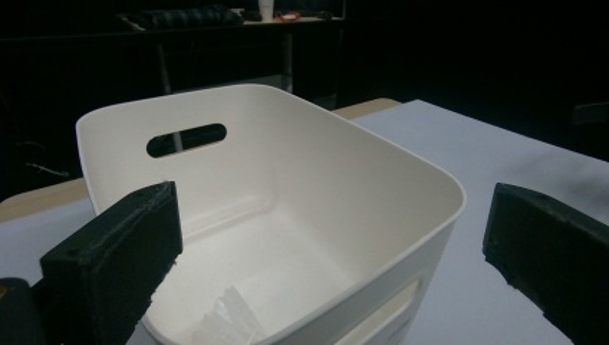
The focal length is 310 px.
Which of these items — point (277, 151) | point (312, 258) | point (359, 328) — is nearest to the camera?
point (359, 328)

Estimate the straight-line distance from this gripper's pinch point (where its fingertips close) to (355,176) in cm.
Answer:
15.7

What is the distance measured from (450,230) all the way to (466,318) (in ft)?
0.519

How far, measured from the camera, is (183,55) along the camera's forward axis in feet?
5.817

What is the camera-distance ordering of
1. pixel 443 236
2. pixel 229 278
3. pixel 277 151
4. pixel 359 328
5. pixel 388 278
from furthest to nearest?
pixel 277 151, pixel 229 278, pixel 359 328, pixel 443 236, pixel 388 278

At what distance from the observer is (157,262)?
0.240 ft

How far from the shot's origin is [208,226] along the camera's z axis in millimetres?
354

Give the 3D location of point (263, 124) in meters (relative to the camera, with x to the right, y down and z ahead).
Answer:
(-0.044, -0.053, 0.349)

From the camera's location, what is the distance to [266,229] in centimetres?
35.3

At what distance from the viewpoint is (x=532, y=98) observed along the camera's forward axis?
1.100 metres

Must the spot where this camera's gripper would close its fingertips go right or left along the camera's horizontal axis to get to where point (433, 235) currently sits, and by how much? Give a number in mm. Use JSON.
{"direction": "right", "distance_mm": 50}

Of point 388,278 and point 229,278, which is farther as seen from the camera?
point 229,278

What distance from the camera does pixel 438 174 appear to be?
19.8 cm

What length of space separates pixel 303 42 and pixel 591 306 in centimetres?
257.0

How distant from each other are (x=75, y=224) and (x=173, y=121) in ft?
0.571

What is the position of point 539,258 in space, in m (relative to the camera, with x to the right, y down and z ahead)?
(0.055, 0.020, 0.071)

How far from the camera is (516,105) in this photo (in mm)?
1151

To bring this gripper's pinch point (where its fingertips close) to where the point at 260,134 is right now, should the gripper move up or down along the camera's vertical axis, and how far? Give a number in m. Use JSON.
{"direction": "up", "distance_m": 0.050}

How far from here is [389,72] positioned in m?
1.643

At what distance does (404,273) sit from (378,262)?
0.126m

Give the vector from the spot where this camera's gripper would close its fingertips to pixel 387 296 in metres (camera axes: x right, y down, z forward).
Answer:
(0.030, 0.053, 0.037)

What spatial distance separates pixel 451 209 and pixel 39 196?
502 mm

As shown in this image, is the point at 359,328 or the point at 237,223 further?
the point at 237,223

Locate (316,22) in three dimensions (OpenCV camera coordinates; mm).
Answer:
(62, -680, 1409)

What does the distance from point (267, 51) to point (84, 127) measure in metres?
2.020

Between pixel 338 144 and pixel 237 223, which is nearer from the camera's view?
pixel 338 144

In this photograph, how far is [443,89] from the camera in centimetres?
139.8
